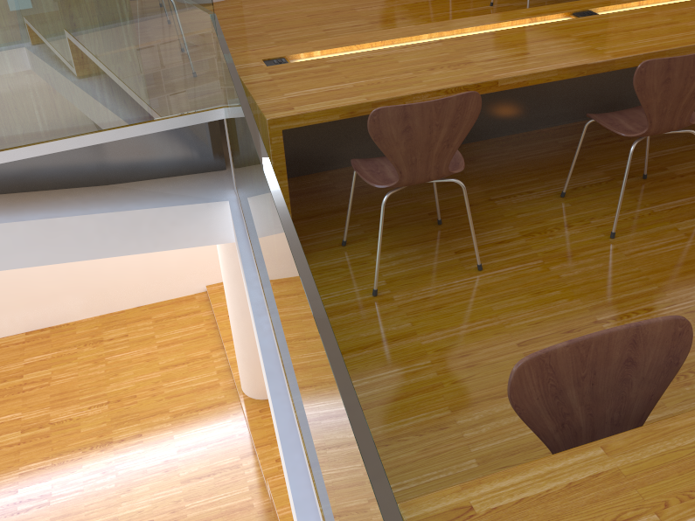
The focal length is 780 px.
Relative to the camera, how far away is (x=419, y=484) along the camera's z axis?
2.02 metres

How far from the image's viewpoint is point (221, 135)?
4.01 meters

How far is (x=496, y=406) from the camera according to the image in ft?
7.36

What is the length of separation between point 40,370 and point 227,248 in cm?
262

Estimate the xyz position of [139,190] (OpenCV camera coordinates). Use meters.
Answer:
(-0.94, -0.32, 3.53)

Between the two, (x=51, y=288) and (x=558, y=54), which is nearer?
(x=558, y=54)

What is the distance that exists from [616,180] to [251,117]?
186cm

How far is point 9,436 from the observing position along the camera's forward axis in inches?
256

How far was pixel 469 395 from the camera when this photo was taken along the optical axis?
7.51 feet

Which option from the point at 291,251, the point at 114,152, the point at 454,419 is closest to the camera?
the point at 291,251

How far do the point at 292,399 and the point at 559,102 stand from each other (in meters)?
2.26

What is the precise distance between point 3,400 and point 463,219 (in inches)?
209

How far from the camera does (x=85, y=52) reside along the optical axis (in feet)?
9.81

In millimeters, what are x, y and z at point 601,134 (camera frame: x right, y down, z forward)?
(1243, -617, 3752)

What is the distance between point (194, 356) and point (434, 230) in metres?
4.62

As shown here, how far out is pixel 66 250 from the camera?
333cm

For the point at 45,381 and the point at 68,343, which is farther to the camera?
the point at 68,343

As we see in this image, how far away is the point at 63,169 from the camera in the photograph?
135 inches

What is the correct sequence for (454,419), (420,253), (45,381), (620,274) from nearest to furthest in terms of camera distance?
(454,419)
(620,274)
(420,253)
(45,381)

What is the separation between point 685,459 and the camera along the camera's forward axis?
50.0 inches

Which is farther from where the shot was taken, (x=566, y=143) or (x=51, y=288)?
(x=51, y=288)

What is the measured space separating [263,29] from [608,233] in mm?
2270

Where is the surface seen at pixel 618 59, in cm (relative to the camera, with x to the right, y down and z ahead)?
(102, -76, 290)
